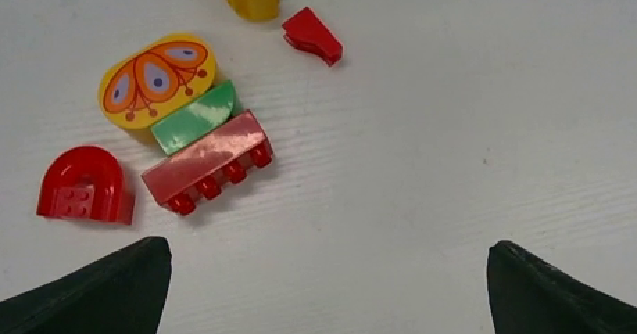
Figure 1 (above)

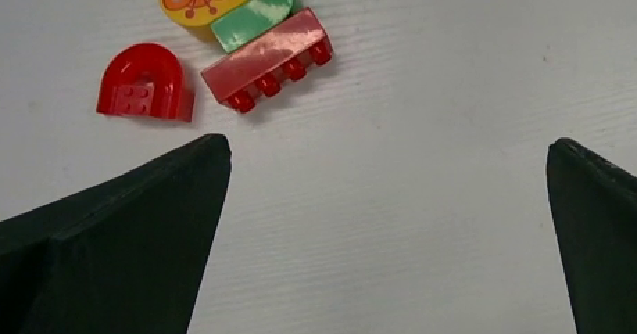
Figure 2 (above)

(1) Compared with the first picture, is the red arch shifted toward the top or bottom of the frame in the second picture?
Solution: top
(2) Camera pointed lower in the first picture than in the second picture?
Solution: no
